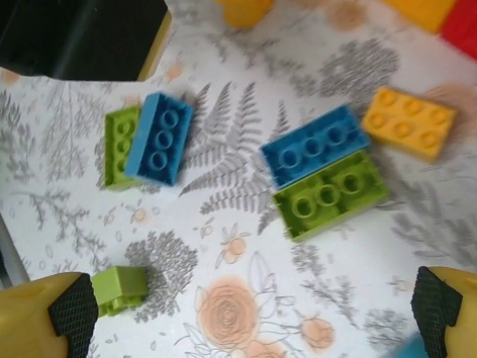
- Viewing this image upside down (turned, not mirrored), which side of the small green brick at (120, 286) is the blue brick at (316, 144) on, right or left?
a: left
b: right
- a
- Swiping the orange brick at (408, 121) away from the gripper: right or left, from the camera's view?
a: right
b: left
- a
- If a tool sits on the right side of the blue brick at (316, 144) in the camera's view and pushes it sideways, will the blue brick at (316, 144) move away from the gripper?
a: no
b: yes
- a
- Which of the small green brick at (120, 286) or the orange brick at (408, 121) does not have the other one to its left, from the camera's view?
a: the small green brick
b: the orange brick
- a
